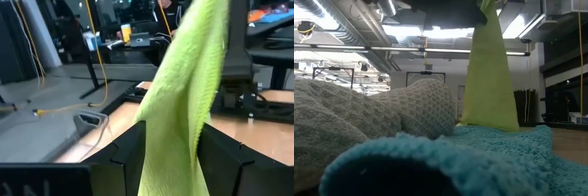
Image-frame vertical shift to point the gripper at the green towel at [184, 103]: up
